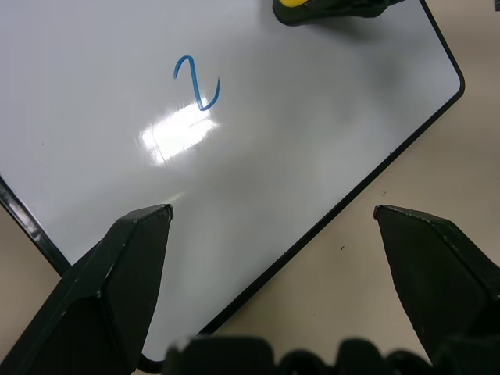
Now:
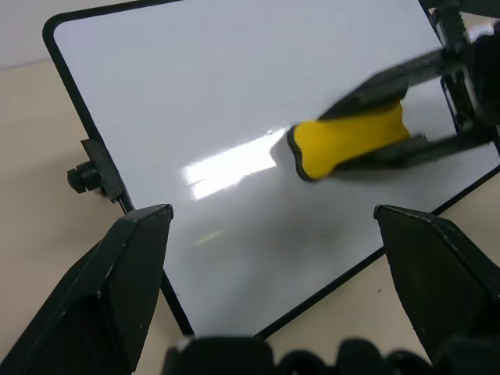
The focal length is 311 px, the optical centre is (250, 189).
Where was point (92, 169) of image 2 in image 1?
moved
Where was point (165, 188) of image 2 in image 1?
[57, 180]
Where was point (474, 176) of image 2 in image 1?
[423, 121]
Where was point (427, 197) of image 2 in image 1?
[377, 149]
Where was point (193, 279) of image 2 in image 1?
hidden
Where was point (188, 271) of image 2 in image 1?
hidden
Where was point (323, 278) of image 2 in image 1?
[271, 257]
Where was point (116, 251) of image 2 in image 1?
on the gripper
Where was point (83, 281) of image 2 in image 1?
on the gripper
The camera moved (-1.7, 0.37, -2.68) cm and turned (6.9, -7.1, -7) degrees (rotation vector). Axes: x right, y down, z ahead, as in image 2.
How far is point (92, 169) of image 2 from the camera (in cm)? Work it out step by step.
In image 1: it moved, so can't triangulate
Estimated depth ≈ 13.9 cm
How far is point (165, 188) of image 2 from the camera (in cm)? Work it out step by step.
In image 1: (57, 180)
Lens distortion: small
With the camera's turn undone = (57, 180) rotated by (-6.9, 7.1, 7) degrees = (107, 197)
Shift in x = 107 − 165 = -58 px
Pixels from centre = 107 − 250 = -143 px
Depth = (focal length × move right − pixels from centre × move ahead) ÷ shift = (311 × (-1.7) − (-143) × (-2.68)) ÷ (-58) = (-528.7 − 383.24) ÷ (-58) = -911.94 ÷ (-58) = 15.7 cm
